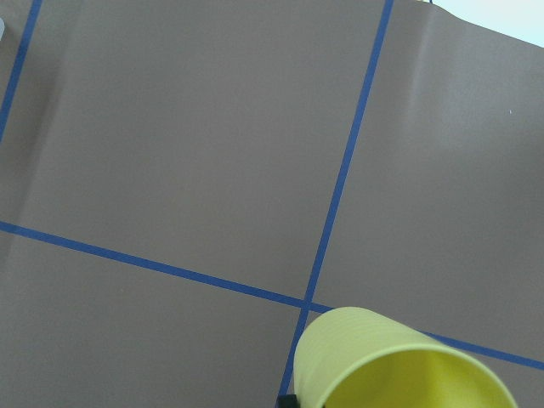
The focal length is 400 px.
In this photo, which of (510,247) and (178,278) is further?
(510,247)

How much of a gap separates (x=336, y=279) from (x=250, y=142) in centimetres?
19.8

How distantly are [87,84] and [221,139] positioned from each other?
167mm

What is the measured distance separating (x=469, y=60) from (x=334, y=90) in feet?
0.589

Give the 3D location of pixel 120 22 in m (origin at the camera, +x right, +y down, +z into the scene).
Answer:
(-0.178, -0.215, 0.461)

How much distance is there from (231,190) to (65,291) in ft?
0.743

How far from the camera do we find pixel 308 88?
482 mm

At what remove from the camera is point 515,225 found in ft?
1.669

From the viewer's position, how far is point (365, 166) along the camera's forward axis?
1.607ft

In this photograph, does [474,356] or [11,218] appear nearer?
[11,218]

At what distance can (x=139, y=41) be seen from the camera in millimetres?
463

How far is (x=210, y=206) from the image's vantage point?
1.555 ft

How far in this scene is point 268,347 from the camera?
48.3 cm

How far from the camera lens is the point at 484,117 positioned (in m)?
0.503

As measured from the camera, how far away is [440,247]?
50.0cm

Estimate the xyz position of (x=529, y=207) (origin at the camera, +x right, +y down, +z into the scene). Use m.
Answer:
(0.332, 0.002, 0.510)

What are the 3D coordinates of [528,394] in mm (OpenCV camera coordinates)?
(335, 247, 514)

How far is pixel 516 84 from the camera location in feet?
1.659

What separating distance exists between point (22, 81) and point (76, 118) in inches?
2.90

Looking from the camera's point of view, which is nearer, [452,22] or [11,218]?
[11,218]

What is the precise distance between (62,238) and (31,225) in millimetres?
37
